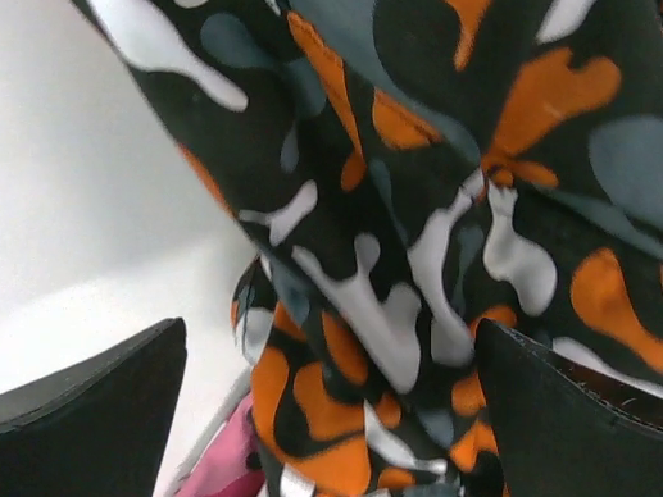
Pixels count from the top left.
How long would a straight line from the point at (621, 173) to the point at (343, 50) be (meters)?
The distance is about 0.075 m.
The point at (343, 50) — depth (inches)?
Somewhere near 4.2 in.
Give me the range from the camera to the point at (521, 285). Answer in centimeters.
Roughly 14.2 cm.
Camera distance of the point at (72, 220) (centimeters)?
Looks like 16.9 cm.
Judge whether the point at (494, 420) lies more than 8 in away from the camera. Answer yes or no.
no
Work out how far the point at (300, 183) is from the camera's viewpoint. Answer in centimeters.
That's 11.9 cm.
